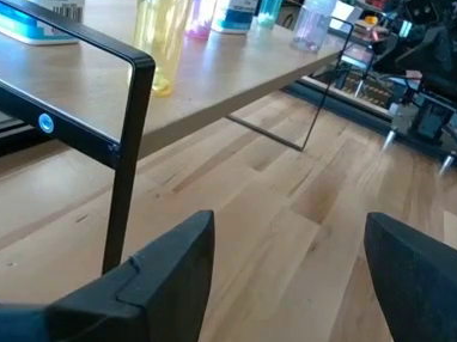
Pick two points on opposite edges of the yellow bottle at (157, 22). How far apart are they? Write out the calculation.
True size ≈ 2.1 cm
Endpoints: (136, 17), (184, 29)
Size in the image = √((184 − 136)² + (29 − 17)²) = 49 px
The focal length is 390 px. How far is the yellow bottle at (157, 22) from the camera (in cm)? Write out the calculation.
Depth = focal length × true size / size in the image = 390 × 2.1 / 49 = 16.7 cm
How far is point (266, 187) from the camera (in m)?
0.430
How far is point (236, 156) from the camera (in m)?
0.470
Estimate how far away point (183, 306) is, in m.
0.076
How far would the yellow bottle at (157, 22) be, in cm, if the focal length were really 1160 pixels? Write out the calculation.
Depth = focal length × true size / size in the image = 1160 × 2.1 / 49 = 49.7 cm
